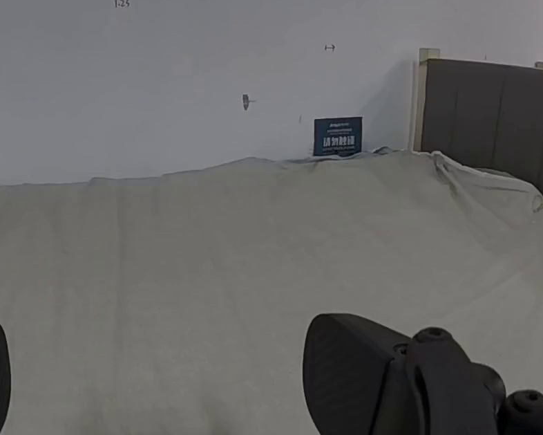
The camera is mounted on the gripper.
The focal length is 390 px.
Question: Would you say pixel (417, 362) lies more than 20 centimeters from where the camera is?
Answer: No

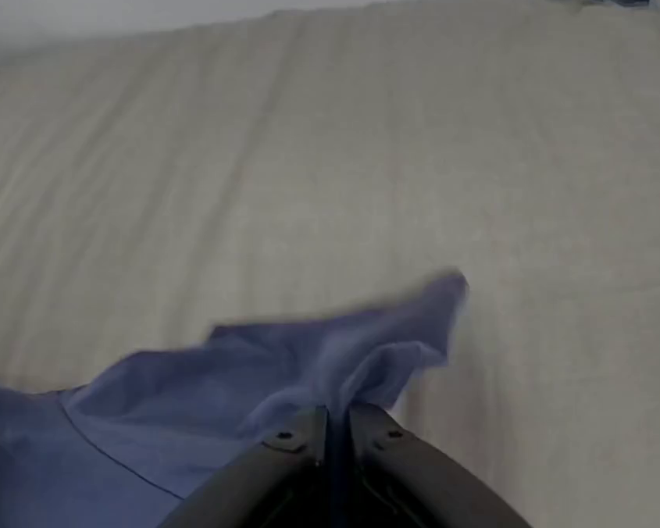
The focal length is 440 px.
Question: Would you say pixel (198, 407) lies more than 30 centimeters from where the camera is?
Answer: No

